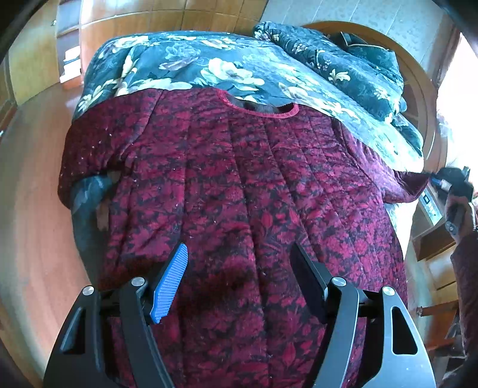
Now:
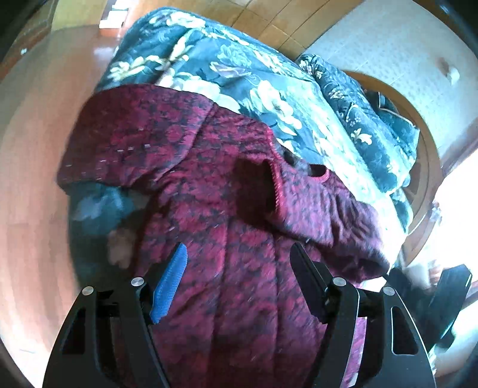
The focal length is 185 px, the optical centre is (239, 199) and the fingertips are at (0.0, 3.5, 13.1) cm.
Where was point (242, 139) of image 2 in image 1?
[193, 105]
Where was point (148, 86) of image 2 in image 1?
[107, 100]
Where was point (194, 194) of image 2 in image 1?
[152, 153]
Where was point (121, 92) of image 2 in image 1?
[88, 113]
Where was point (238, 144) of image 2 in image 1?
[190, 109]
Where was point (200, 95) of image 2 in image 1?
[149, 88]
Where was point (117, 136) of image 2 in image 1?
[89, 140]
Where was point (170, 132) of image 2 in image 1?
[127, 120]
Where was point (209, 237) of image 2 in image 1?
[168, 177]
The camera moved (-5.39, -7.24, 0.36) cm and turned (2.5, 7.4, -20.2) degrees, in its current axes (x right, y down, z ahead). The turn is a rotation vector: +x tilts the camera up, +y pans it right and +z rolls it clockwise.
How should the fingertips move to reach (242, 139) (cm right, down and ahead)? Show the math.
Match in image 1: (193, 105)
Lens distortion: too large to triangulate
Estimated depth ~ 24.3 cm
Right of the camera ~ 0.4 cm
Down from the camera ~ -8.1 cm
From the fingertips = (right, down, depth) - fingertips = (0.4, -8.1, 24.3) - (0.0, 3.5, 13.1) = (0.4, -11.6, 11.2) cm
Between the fingers? no
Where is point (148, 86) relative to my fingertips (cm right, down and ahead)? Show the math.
Match in image 1: (107, 100)
Lens distortion: too large to triangulate
Estimated depth ~ 19.0 cm
Right of the camera ~ -12.1 cm
Down from the camera ~ -15.1 cm
From the fingertips = (right, down, depth) - fingertips = (-12.1, -15.1, 19.0) - (0.0, 3.5, 13.1) = (-12.1, -18.6, 5.9) cm
Between the fingers? no
